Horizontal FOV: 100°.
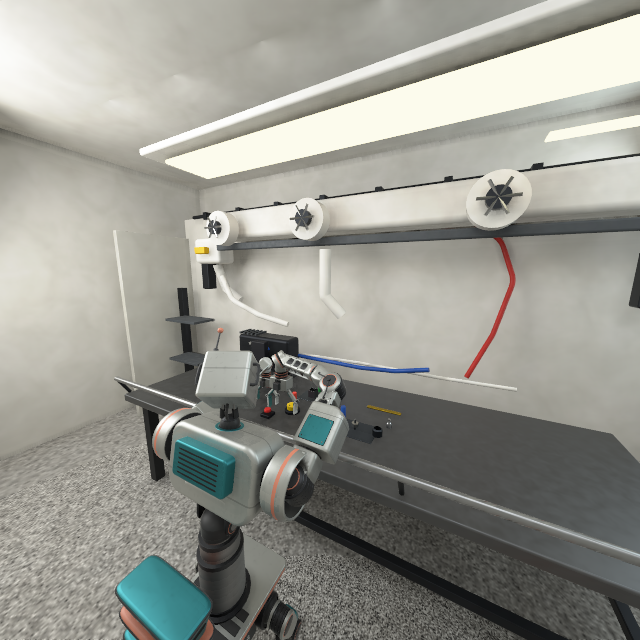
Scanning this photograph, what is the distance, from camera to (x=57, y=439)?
2.818m

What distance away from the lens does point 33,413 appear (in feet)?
8.764

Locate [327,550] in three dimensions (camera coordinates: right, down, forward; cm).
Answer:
(4.8, 148.1, 170.2)

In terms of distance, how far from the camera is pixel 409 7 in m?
1.261

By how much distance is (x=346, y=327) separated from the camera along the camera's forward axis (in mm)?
2736

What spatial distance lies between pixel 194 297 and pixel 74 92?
228.7 centimetres

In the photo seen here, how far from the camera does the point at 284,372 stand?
1.288 metres

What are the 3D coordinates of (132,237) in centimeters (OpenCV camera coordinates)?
(-212.9, -93.7, 300.8)

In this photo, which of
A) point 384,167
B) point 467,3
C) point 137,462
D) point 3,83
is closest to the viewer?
point 467,3

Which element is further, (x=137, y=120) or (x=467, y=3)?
(x=137, y=120)

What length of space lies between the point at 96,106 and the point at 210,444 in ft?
8.857

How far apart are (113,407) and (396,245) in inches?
150.52

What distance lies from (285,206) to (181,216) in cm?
228.7

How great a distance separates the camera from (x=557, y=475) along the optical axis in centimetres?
127.4

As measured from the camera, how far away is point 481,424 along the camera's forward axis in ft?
5.571

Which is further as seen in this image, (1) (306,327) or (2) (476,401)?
(1) (306,327)

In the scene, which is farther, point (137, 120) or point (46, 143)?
point (46, 143)

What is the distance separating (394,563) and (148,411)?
1.999 meters

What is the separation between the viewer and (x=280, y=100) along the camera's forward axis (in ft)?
4.635

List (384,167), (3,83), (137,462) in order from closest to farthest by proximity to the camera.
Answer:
(3,83) → (137,462) → (384,167)

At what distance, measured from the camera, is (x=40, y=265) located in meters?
2.626

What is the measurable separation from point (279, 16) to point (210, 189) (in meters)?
3.079

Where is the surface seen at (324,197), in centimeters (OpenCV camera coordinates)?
(4.3, -117.5, 254.0)
